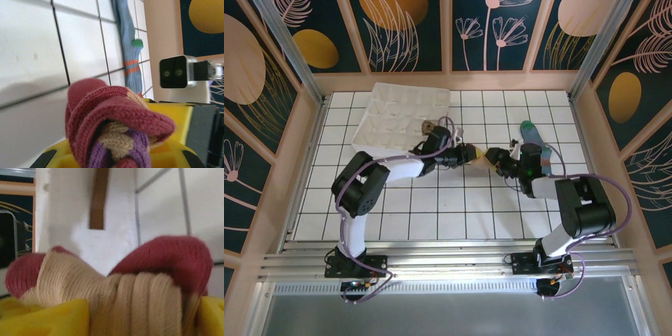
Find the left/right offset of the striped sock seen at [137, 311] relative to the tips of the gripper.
Left 0.2 cm.

